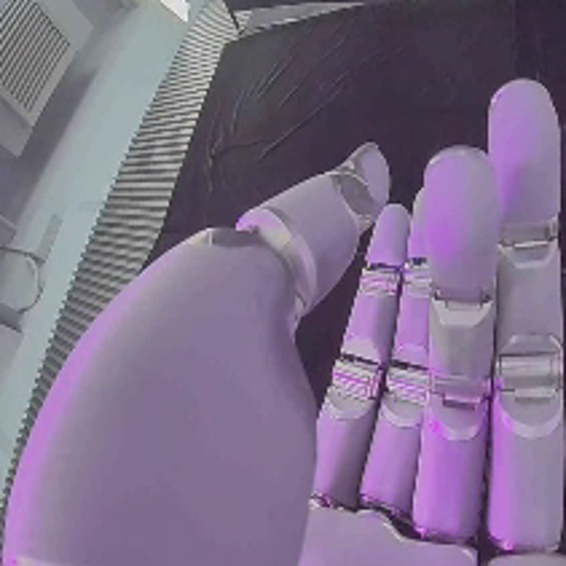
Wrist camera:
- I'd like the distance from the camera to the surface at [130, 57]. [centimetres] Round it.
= 167
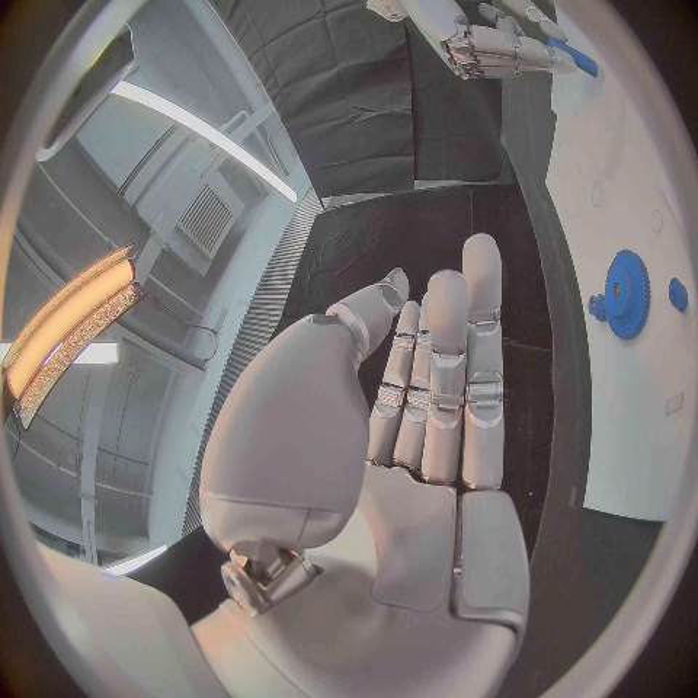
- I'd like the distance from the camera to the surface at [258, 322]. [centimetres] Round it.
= 125
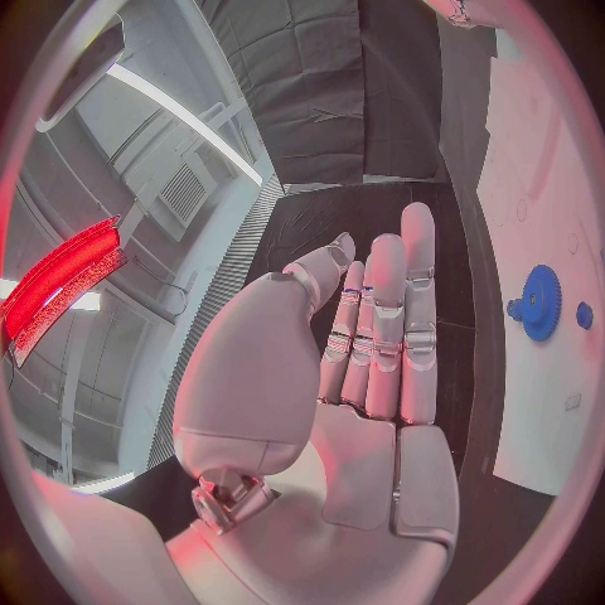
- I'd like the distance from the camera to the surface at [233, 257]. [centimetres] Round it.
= 134
